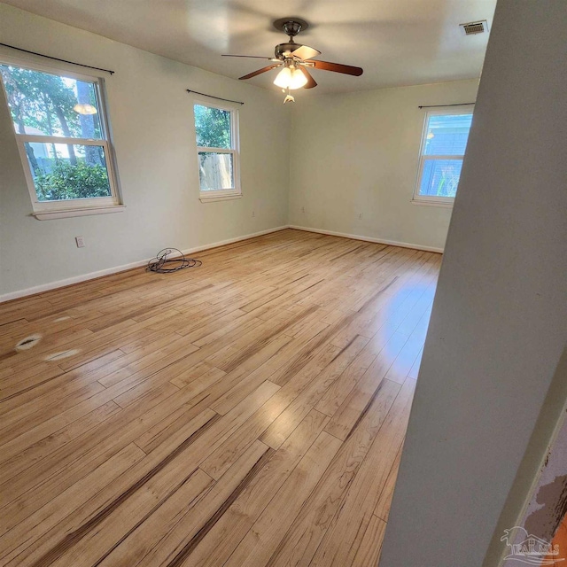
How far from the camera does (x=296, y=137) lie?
5.84 m

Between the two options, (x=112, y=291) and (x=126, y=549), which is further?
(x=112, y=291)

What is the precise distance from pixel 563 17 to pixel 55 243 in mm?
3849

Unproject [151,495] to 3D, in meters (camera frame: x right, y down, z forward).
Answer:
(-0.53, 0.86, 1.22)

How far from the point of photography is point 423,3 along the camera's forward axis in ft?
7.45

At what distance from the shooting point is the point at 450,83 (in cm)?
427

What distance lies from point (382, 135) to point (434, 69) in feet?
4.04

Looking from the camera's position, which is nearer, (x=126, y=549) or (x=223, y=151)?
(x=126, y=549)

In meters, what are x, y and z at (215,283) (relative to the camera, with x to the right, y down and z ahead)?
(-0.78, -0.01, 3.46)

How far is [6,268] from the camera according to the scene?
2.84 m

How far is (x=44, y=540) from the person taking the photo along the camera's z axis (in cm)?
107

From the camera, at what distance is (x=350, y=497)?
1.23 metres

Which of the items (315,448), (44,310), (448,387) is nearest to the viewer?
(448,387)

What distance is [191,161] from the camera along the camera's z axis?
13.8ft

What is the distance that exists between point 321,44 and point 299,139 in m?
2.71

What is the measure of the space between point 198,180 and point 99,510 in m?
4.00

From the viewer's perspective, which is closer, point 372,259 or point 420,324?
point 420,324

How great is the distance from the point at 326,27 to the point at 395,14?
61 centimetres

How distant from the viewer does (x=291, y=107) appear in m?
5.67

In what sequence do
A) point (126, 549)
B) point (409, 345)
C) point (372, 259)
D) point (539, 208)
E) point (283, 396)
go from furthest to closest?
point (372, 259) > point (409, 345) > point (283, 396) > point (126, 549) > point (539, 208)

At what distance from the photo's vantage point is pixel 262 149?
17.5ft

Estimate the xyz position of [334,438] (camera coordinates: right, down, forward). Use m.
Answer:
(0.25, 0.77, 1.49)

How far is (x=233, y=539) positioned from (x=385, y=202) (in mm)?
5122
